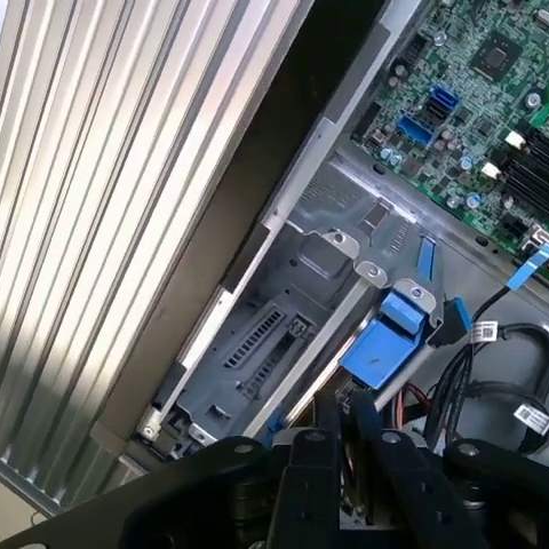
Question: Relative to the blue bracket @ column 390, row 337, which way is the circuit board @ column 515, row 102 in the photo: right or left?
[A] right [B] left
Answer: A

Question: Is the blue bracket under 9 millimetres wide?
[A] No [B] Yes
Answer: A

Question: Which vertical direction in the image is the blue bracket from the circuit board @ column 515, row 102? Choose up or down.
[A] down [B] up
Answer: A

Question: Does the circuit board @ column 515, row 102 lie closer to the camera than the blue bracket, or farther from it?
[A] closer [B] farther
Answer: B

